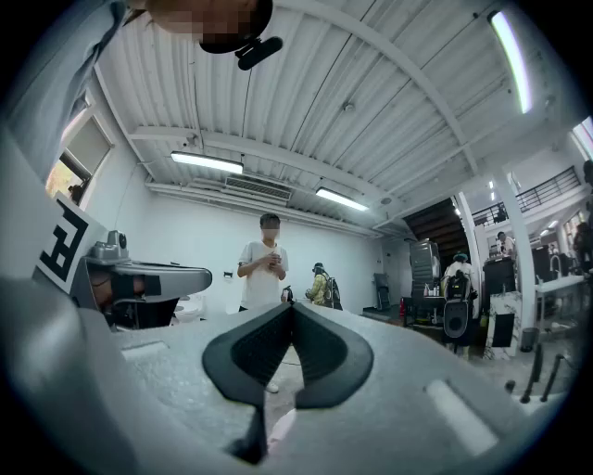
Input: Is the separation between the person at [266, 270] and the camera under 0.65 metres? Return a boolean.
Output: false
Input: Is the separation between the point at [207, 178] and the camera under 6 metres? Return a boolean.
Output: true
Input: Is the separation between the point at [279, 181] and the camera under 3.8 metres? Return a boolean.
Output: true
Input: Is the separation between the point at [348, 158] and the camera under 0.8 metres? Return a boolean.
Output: false
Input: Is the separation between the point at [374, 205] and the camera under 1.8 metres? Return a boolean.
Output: false
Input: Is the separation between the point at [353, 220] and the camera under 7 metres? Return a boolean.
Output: true
